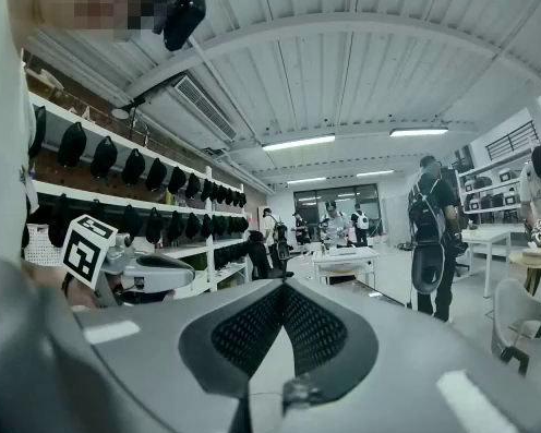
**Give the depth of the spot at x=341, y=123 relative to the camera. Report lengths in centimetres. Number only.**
239.2

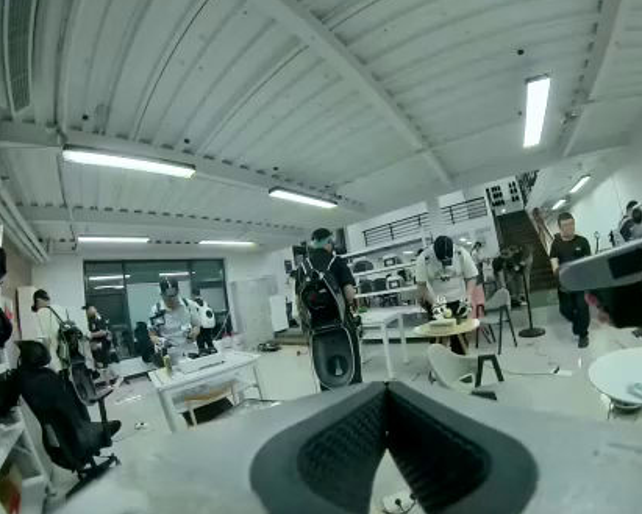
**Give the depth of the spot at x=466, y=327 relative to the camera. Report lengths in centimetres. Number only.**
156.9

